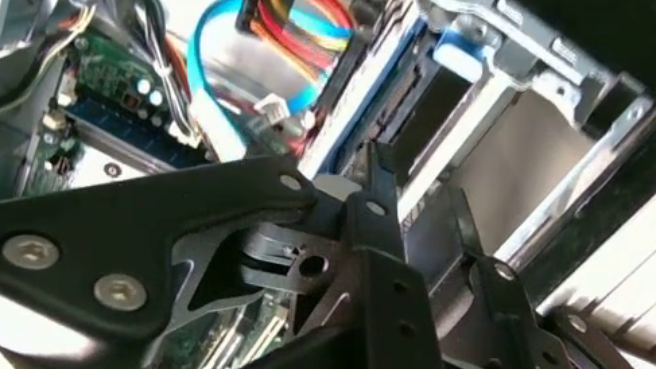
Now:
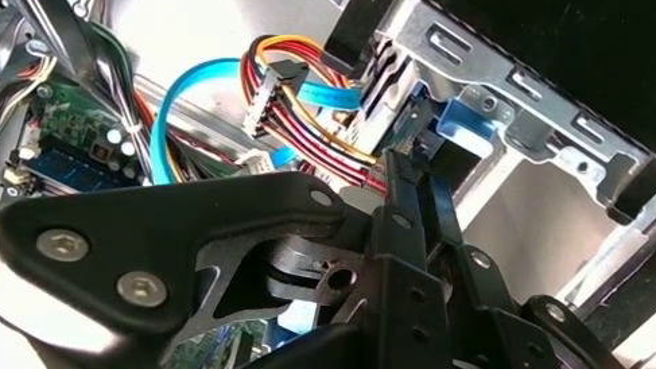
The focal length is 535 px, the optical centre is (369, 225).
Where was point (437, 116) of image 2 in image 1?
[434, 44]
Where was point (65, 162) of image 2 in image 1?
[98, 109]
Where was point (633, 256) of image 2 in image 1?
[604, 171]
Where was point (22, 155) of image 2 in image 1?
[60, 102]
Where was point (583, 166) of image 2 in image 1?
[560, 91]
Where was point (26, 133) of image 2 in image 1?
[63, 82]
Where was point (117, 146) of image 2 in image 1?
[146, 96]
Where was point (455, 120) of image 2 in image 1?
[450, 48]
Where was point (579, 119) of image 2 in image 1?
[555, 43]
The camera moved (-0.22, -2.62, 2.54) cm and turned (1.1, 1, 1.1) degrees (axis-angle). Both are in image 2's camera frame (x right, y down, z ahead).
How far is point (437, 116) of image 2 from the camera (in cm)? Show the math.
In image 1: (434, 44)
Lens distortion: small
Without the rotation = (434, 44) rotated by (-1.1, -1, -1.1) degrees = (421, 55)
Shift in y = 55 − 116 = -61 px
Pixels from centre = 55 − 225 = -170 px
Depth = (focal length × move down − pixels from centre × move ahead) ÷ shift = (535 × (-2.62) − (-170) × 2.54) ÷ (-61) = (-1401.7 − (-431.8)) ÷ (-61) = -969.9 ÷ (-61) = 15.9 cm
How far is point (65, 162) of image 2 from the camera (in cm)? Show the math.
In image 1: (98, 109)
Lens distortion: small
Without the rotation = (98, 109) rotated by (-1.1, -1, -1.1) degrees = (85, 124)
Shift in y = 124 − 162 = -38 px
Pixels from centre = 124 − 225 = -101 px
Depth = (focal length × move down − pixels from centre × move ahead) ÷ shift = (535 × (-2.62) − (-101) × 2.54) ÷ (-38) = (-1401.7 − (-256.54)) ÷ (-38) = -1145.16 ÷ (-38) = 30.1 cm
